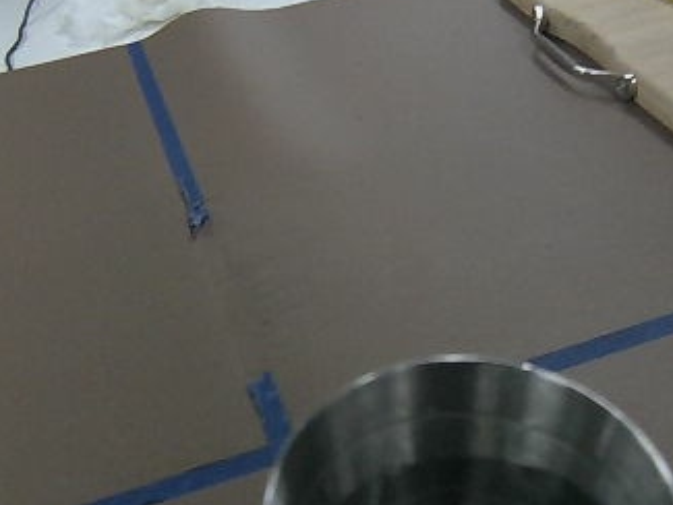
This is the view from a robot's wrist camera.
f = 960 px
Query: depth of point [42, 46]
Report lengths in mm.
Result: 942mm
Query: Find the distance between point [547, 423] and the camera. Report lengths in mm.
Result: 192mm
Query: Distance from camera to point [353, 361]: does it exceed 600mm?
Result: no
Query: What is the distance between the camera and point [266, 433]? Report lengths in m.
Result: 0.339m
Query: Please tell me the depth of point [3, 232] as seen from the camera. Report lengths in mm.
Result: 474mm
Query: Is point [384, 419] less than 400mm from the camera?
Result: yes
